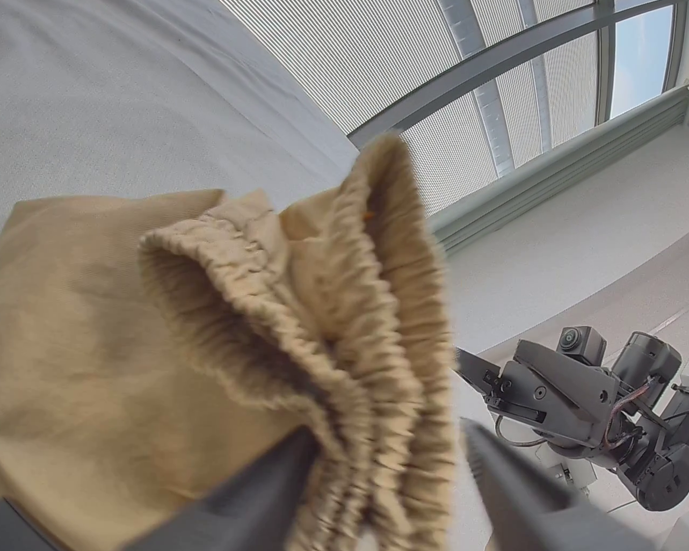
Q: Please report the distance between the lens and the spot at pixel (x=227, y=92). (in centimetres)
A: ~41.0 cm
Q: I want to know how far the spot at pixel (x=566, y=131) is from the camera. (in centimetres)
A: ~134.2 cm
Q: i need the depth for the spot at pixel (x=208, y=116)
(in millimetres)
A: ~336 mm
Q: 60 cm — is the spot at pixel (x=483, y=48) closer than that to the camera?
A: no
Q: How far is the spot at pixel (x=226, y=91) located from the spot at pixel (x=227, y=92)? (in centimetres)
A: ~0.3 cm
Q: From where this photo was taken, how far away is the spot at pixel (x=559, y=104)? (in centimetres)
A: ~118.5 cm
